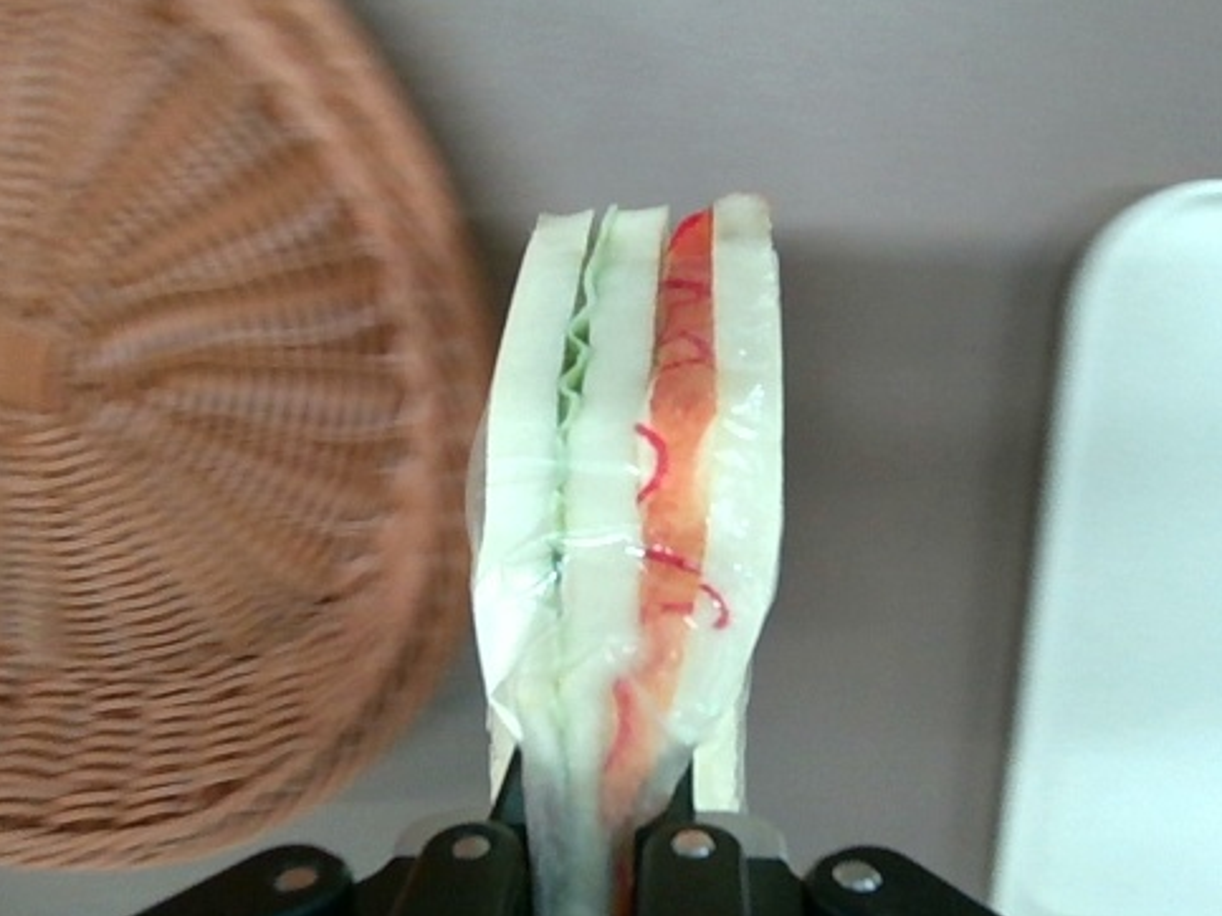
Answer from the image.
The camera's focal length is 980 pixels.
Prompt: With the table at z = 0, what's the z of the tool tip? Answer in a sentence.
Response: To bring its tips level with the table, the hand must descend 14.1 cm.

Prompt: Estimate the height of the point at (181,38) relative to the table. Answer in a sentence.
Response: Relative to the table, the height of the point at (181,38) is 1.5 cm.

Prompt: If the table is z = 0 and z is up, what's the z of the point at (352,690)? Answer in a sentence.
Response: Relative to the table, the height of the point at (352,690) is 4.3 cm.

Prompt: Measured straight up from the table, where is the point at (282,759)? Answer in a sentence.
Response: Relative to the table, the height of the point at (282,759) is 4.8 cm.

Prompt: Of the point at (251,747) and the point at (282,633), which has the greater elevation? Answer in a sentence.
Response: The one that's higher is the point at (251,747).

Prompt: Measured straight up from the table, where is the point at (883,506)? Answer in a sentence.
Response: Measured up from the table, the point at (883,506) is at 0.0 cm.

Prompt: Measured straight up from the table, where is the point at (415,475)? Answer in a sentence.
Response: Measured up from the table, the point at (415,475) is at 2.9 cm.

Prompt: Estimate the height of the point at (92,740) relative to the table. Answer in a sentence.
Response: The point at (92,740) is 2.8 cm above the table.

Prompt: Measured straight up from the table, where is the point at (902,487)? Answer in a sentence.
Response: Relative to the table, the height of the point at (902,487) is 0.0 cm.

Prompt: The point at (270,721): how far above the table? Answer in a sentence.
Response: Measured up from the table, the point at (270,721) is at 3.6 cm.

